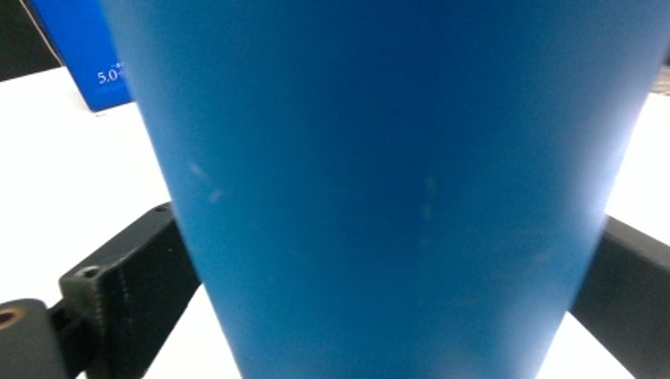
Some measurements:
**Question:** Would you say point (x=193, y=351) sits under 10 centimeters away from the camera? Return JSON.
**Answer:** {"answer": false}

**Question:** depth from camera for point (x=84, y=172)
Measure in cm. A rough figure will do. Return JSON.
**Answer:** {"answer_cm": 26}

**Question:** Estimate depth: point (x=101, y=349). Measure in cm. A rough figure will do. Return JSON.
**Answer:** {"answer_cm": 6}

